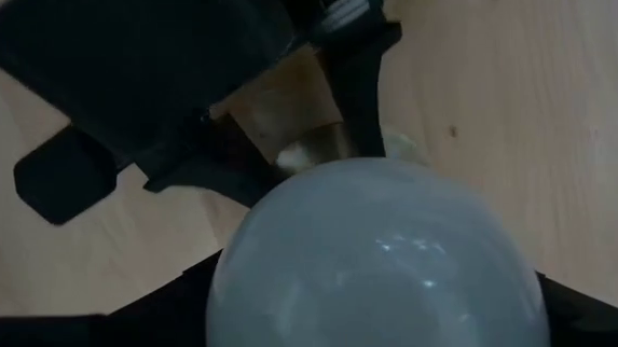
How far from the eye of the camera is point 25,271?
216mm

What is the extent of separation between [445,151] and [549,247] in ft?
0.28

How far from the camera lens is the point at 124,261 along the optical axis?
21.2 centimetres

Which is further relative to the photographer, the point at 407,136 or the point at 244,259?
the point at 407,136

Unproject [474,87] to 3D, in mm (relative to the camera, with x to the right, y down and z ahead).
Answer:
(87, -45, 185)

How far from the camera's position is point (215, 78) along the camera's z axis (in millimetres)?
67

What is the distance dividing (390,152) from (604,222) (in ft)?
0.42

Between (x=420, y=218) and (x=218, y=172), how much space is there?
3.72 inches

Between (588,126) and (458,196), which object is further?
(588,126)

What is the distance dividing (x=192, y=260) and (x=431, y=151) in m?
0.15

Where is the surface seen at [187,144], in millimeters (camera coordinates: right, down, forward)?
(-44, -10, 129)

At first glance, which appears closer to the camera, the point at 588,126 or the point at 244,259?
the point at 244,259

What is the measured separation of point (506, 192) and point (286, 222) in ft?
0.57

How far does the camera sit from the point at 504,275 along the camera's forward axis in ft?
0.20

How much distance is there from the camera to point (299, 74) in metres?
0.19

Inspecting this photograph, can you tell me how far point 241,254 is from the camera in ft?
0.22

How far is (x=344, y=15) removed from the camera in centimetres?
11.8

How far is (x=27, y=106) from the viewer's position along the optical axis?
198 mm

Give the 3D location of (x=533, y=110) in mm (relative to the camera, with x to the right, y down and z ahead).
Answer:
(120, -34, 185)

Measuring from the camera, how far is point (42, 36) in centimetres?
6.0

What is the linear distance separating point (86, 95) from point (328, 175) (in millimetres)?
48
